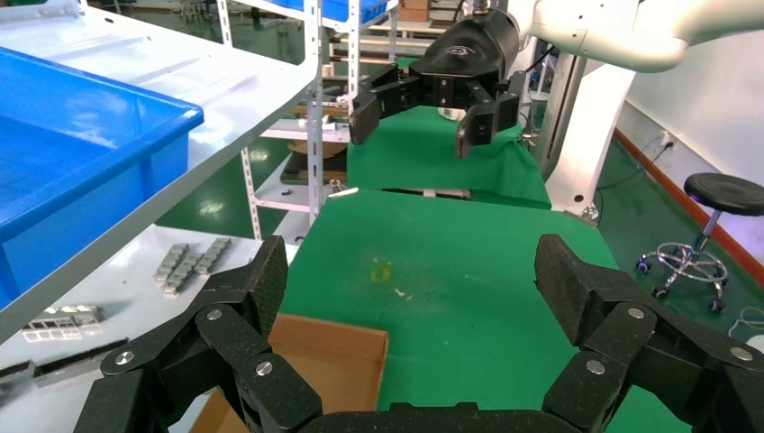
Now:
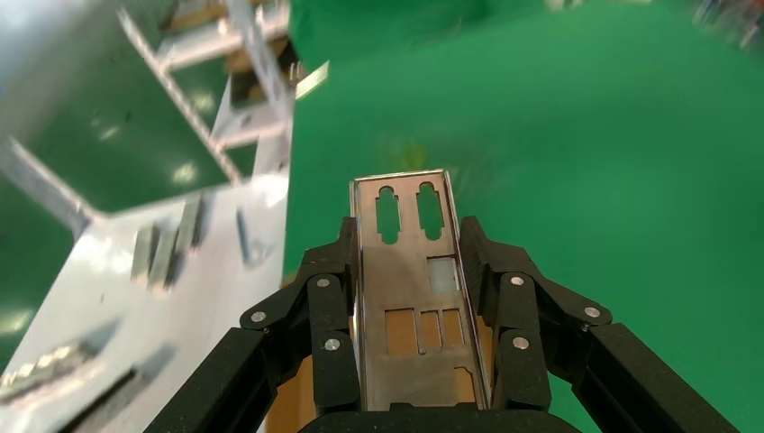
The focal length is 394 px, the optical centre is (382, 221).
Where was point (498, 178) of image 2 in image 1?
[428, 305]
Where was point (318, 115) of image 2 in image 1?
[334, 217]
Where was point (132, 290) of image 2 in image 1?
[150, 285]
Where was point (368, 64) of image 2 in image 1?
[383, 196]
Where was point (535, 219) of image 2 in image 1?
[437, 340]
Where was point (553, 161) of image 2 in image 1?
[469, 308]
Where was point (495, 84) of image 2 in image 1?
[459, 243]
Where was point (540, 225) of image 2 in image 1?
[438, 345]
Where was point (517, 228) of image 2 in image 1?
[423, 341]
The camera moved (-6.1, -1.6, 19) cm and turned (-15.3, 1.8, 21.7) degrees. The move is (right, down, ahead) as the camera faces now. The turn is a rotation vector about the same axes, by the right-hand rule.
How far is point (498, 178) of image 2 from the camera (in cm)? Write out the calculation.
Same point in image 1: (428, 305)
Lens distortion: small
Corrected for the turn = (428, 305) rotated by (15.3, -1.8, -21.7) degrees = (423, 181)
Shift in x = 423 - 498 = -75 px
Pixels from centre = 423 - 382 = 41 px
Depth = (focal length * move right - pixels from centre * move ahead) / shift = (394 * (-6.1) - 41 * 19) / (-75) = (-2403.4 - 779) / (-75) = -3182.4 / (-75) = 42.4 cm
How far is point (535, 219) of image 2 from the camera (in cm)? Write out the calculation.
Same point in image 1: (437, 340)
Lens distortion: small
Corrected for the turn = (437, 340) rotated by (15.3, -1.8, -21.7) degrees = (442, 208)
Shift in x = 442 - 535 = -93 px
Pixels from centre = 442 - 382 = 60 px
Depth = (focal length * move right - pixels from centre * move ahead) / shift = (394 * (-6.1) - 60 * 19) / (-93) = (-2403.4 - 1140) / (-93) = -3543.4 / (-93) = 38.1 cm
